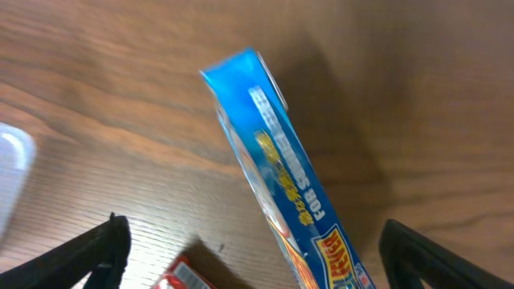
The blue packet lies ahead of the gripper tips, along the gripper axis, by 6 millimeters.
The end-effector-frame vertical offset from the gripper line to the blue packet comes out to 11 millimeters down.
The blue packet is positioned to the gripper's right.
